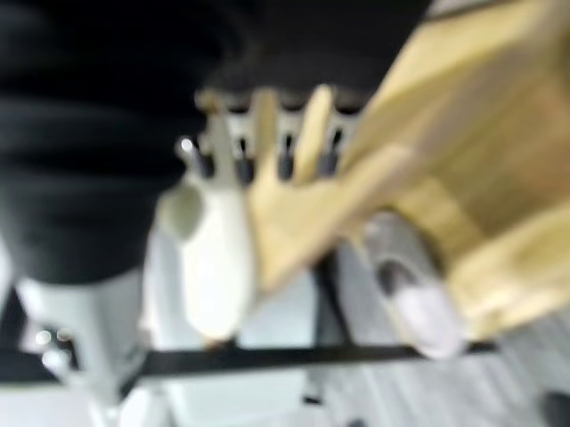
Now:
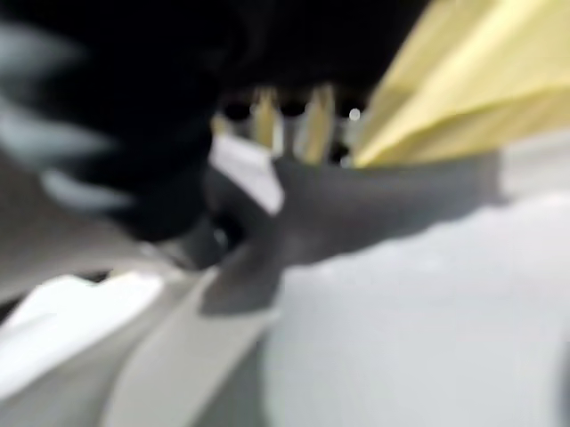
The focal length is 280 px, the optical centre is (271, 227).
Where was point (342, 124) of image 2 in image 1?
on the gripper
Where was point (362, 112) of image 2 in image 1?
on the gripper
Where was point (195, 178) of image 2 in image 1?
on the gripper
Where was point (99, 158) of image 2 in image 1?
on the gripper
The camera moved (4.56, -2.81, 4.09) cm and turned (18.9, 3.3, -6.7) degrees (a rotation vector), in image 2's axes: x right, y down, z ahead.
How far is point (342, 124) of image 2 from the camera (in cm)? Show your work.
Match in image 1: it moves with the camera, so can't triangulate
Depth ≈ 11.5 cm
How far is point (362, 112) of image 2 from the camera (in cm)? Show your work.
Match in image 1: it moves with the camera, so can't triangulate
Depth ≈ 11.1 cm
